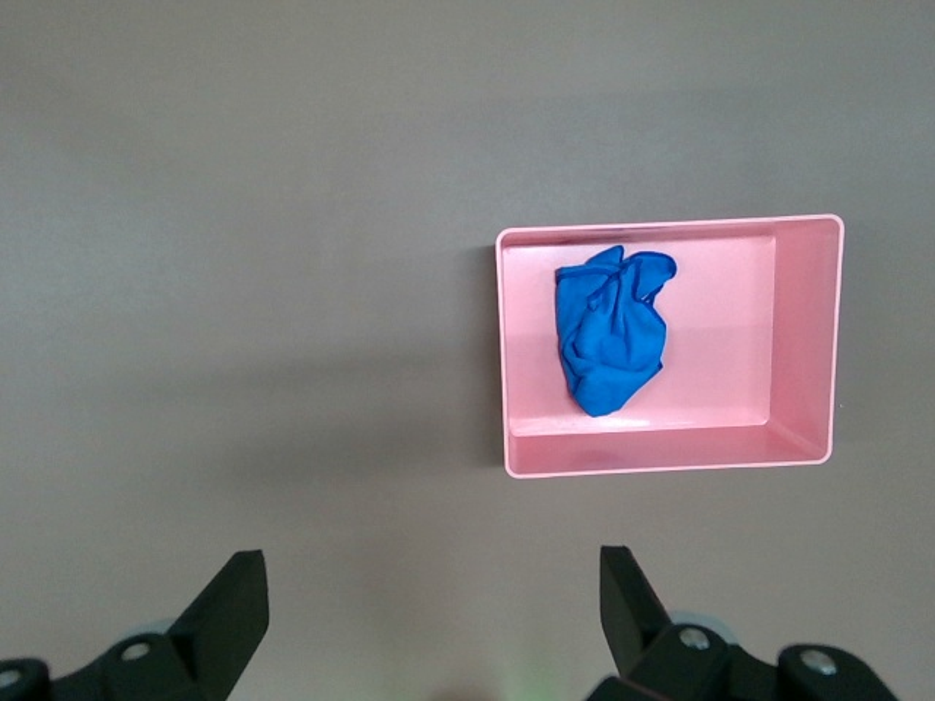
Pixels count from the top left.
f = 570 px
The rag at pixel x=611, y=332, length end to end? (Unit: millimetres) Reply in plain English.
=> Looks like 187 mm.
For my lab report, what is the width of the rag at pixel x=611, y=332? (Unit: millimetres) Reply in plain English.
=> 115 mm
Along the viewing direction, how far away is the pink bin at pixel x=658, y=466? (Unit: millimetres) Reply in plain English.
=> Approximately 564 mm.
